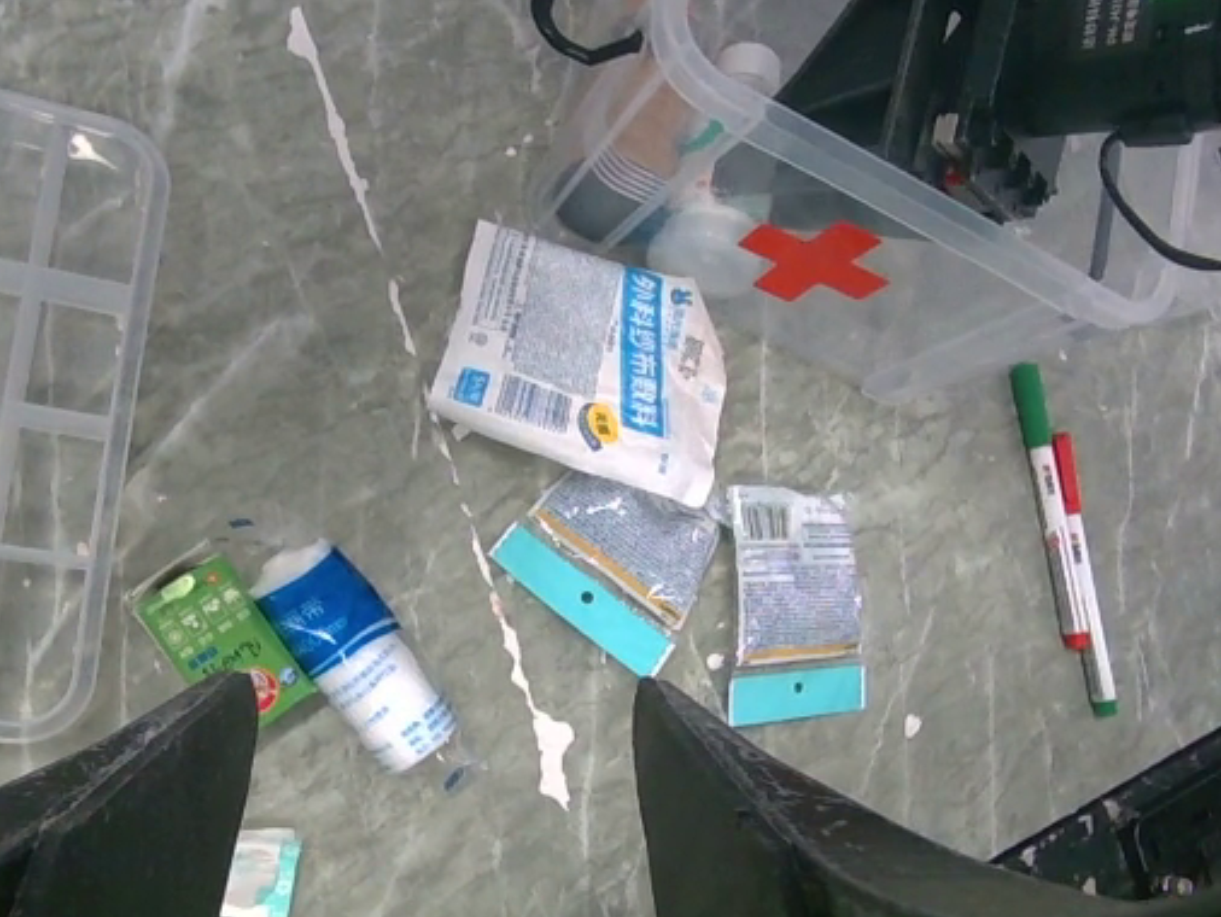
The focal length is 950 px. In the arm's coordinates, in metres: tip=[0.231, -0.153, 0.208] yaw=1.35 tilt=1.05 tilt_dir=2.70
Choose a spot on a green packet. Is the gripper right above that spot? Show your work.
Green packet: at (201, 614)
Spot straight below the gripper: (293, 712)
Offset right in the image ≈ -0.034 m
Offset up in the image ≈ 0.031 m
Image right, in the arm's axes = (cos(yaw), sin(yaw)) = (cos(1.35), sin(1.35)) = (0.219, 0.976)
Image up, in the arm's axes = (-sin(yaw), cos(yaw)) = (-0.976, 0.219)
Move = offset right × image right + offset up × image up = -0.034 × (0.219, 0.976) + 0.031 × (-0.976, 0.219) = (-0.038, -0.026) m
New position = tip + move = (0.231, -0.153) + (-0.038, -0.026) = (0.193, -0.179) m
Length of the move = √((-0.038)² + (-0.026)²) = 0.046 m
Lined up (within 0.02 m)? 0.046 ≥ 0.02, so no
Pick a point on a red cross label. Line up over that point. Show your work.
Red cross label: at (824, 261)
Spot straight below the gripper: (293, 712)
Offset right in the image ≈ 0.181 m
Offset up in the image ≈ 0.167 m
Image right, in the arm's axes = (cos(yaw), sin(yaw)) = (cos(1.35), sin(1.35)) = (0.219, 0.976)
Image up, in the arm's axes = (-sin(yaw), cos(yaw)) = (-0.976, 0.219)
Move = offset right × image right + offset up × image up = 0.181 × (0.219, 0.976) + 0.167 × (-0.976, 0.219) = (-0.123, 0.213) m
New position = tip + move = (0.231, -0.153) + (-0.123, 0.213) = (0.108, 0.060) m
Length of the move = √((-0.123)² + 0.213²) = 0.246 m
Lined up before the move (within 0.02 m)? 0.246 ≥ 0.02, so no
